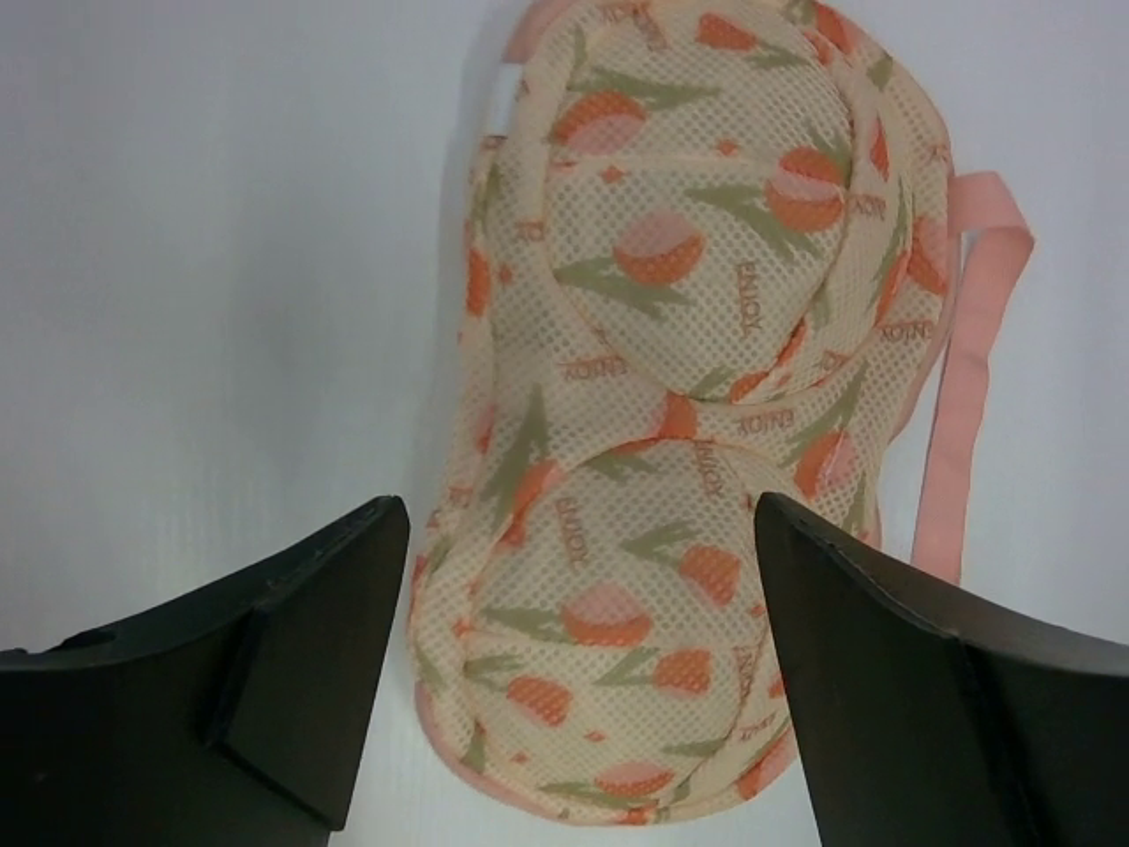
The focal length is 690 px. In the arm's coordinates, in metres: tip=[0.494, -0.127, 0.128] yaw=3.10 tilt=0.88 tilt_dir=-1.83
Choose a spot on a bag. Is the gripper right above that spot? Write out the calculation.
Bag: at (724, 212)
Spot straight below the gripper: (524, 480)
Gap right in the image ≈ 0.062 m
Gap up in the image ≈ 0.085 m
Image right, in the arm's axes = (cos(yaw), sin(yaw)) = (cos(3.10), sin(3.10)) = (-0.999, 0.042)
Image up, in the arm's axes = (-sin(yaw), cos(yaw)) = (-0.042, -0.999)
Move = gap right × image right + gap up × image up = 0.062 × (-0.999, 0.042) + 0.085 × (-0.042, -0.999) = (-0.066, -0.082) m
Goal = tip + move = (0.494, -0.127) + (-0.066, -0.082) = (0.428, -0.209) m
Length of the move = √((-0.066)² + (-0.082)²) = 0.105 m
Lined up (within 0.02 m)? 0.105 ≥ 0.02, so no
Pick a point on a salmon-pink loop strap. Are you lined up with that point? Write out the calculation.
Salmon-pink loop strap: at (981, 203)
Spot straight below the gripper: (524, 480)
Gap right in the image ≈ 0.189 m
Gap up in the image ≈ 0.104 m
Image right, in the arm's axes = (cos(yaw), sin(yaw)) = (cos(3.10), sin(3.10)) = (-0.999, 0.042)
Image up, in the arm's axes = (-sin(yaw), cos(yaw)) = (-0.042, -0.999)
Move = gap right × image right + gap up × image up = 0.189 × (-0.999, 0.042) + 0.104 × (-0.042, -0.999) = (-0.193, -0.096) m
Goal = tip + move = (0.494, -0.127) + (-0.193, -0.096) = (0.301, -0.223) m
Length of the move = √((-0.193)² + (-0.096)²) = 0.216 m
Lined up (within 0.02 m)? 0.216 ≥ 0.02, so no
